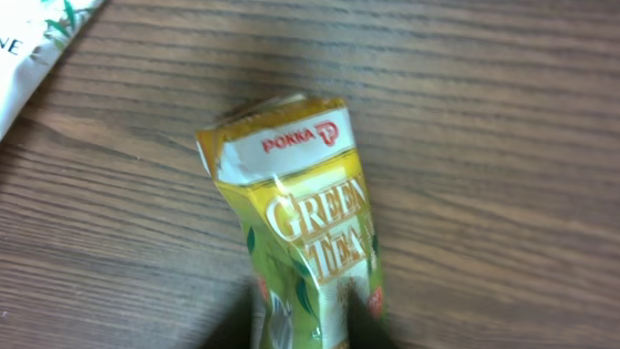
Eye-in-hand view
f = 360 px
From the camera's point of view, how much farther is pixel [478, 171] than pixel [277, 165]?
[A] 10.3cm
[B] 5.4cm
[C] 2.9cm
-> A
Report the depth value at pixel [445, 289].
[A] 11.3cm
[B] 6.0cm
[C] 21.1cm
[D] 39.6cm
-> C
Pixel [357, 279] and pixel [413, 73]: which one is nearer to the camera?
[A] pixel [357, 279]
[B] pixel [413, 73]
-> A
Could you estimate how far pixel [429, 10] is from the camera?
[A] 17.2cm
[B] 9.4cm
-> A
How far away does pixel [362, 132] sit from the point where this was shot?
[A] 26.4cm
[B] 12.9cm
[C] 18.4cm
-> C
